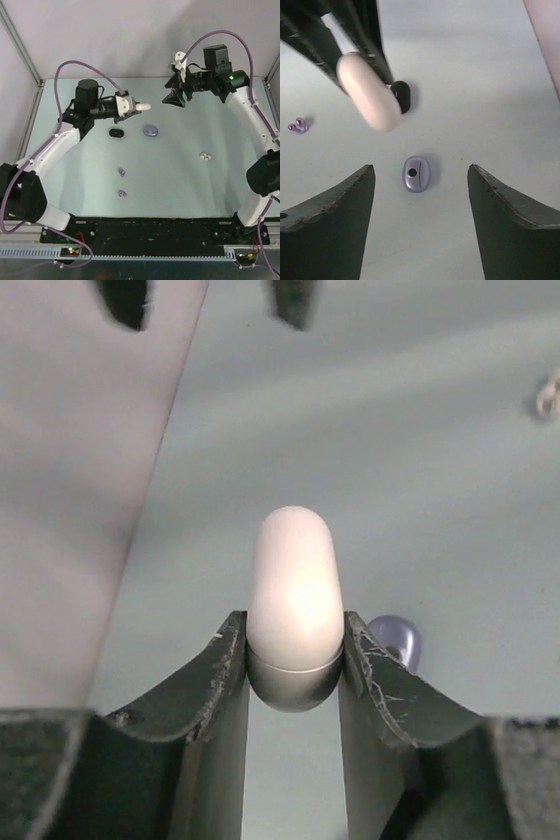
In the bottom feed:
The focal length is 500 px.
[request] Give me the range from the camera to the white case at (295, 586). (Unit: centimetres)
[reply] Its depth is about 12.1 centimeters.
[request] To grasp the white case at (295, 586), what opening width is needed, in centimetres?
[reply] 2.3 centimeters wide.
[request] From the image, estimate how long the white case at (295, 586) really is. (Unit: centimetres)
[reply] I make the white case at (295, 586) about 5.8 centimeters.
